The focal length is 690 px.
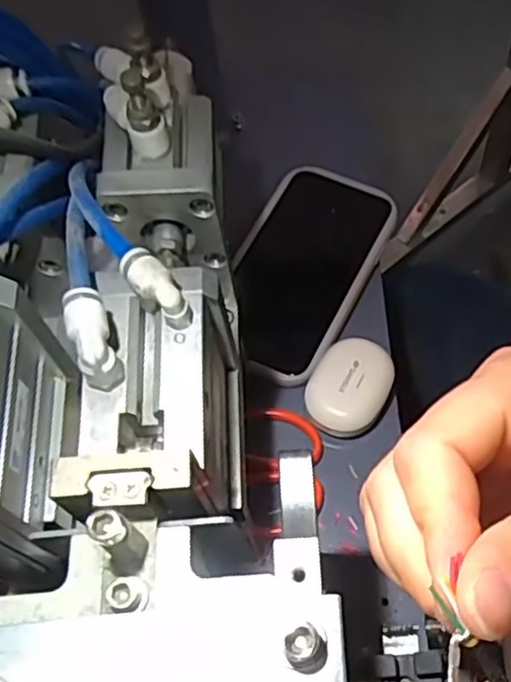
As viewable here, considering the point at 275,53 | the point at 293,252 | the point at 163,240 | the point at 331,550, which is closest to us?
the point at 163,240

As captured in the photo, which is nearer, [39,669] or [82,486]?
[39,669]

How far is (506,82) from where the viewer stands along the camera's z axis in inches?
40.22

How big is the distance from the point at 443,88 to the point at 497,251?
0.721 metres

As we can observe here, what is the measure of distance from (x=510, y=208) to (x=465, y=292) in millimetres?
823

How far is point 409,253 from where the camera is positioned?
1.172 m

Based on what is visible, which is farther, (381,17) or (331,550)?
(381,17)

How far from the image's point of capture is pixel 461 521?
144 millimetres

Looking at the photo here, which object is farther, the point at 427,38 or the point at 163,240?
the point at 427,38

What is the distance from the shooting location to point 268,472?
0.385 meters

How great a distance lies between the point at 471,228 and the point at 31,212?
42.43 inches

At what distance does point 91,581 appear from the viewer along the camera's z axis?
0.201 metres

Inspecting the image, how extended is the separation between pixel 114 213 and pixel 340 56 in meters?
1.577

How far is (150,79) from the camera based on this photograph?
29.9 centimetres

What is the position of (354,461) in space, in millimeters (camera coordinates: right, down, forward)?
(58, 70, 389)

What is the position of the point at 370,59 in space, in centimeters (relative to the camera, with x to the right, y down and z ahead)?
(29.3, -67.6, 177.2)

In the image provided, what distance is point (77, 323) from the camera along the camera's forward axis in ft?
0.752

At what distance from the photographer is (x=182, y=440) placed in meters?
0.227

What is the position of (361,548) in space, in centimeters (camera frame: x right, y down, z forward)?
(5.8, 11.3, 36.1)

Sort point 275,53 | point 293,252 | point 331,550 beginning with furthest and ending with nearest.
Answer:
1. point 275,53
2. point 293,252
3. point 331,550

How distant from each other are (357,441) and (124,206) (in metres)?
0.183

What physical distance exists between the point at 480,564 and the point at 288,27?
66.33 inches

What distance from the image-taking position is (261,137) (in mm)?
532
